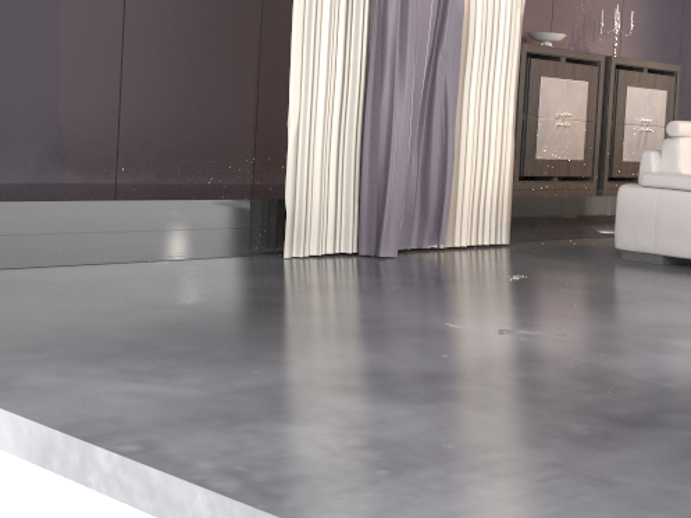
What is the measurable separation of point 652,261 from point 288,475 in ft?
16.3

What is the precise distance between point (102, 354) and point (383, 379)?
0.86m

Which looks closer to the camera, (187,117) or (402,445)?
(402,445)

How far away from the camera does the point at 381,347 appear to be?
4.10m

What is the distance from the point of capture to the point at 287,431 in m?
2.98

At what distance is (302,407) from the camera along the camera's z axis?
322 centimetres

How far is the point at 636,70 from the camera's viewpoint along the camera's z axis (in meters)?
10.1

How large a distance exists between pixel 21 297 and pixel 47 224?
95 cm

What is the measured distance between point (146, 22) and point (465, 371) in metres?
4.01

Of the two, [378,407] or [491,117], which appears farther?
[491,117]

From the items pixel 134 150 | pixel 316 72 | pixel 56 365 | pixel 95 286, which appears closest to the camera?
pixel 56 365

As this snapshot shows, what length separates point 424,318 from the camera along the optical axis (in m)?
4.74

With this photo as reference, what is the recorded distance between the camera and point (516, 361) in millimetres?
3968

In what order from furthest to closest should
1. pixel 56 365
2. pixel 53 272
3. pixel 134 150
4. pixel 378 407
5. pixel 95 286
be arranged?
pixel 134 150
pixel 53 272
pixel 95 286
pixel 56 365
pixel 378 407

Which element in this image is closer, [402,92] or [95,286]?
[95,286]

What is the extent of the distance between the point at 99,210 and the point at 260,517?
144 inches

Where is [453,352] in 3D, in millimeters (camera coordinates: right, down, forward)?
(360, 307, 4086)

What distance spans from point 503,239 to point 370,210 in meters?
1.38

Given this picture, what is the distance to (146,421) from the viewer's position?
3.01 m

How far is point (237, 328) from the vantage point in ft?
14.2

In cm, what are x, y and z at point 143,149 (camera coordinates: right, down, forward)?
(-116, -64, 718)

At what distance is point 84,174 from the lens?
693 cm

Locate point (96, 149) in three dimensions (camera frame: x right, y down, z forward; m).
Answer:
(-1.38, -0.62, 6.96)
